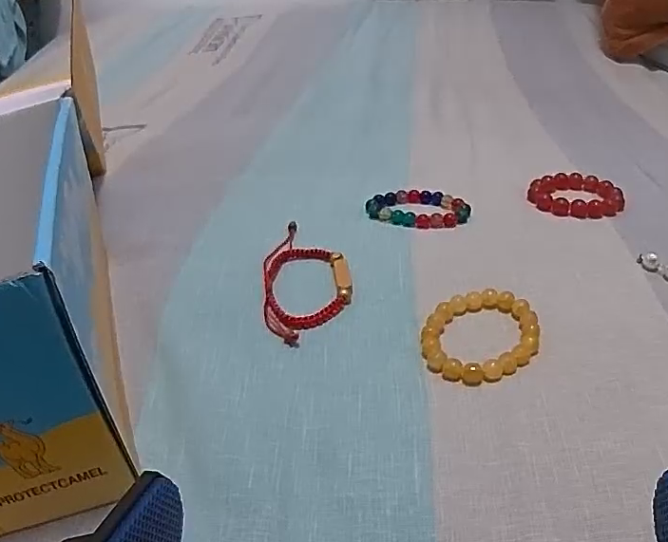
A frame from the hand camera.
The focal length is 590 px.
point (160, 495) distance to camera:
10 centimetres.
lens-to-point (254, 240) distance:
40 centimetres.
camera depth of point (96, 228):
38 centimetres.
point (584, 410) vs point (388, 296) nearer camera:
Point (584, 410).
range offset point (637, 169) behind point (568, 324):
19 centimetres.
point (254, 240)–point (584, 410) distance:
25 centimetres.
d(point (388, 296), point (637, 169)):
32 centimetres.
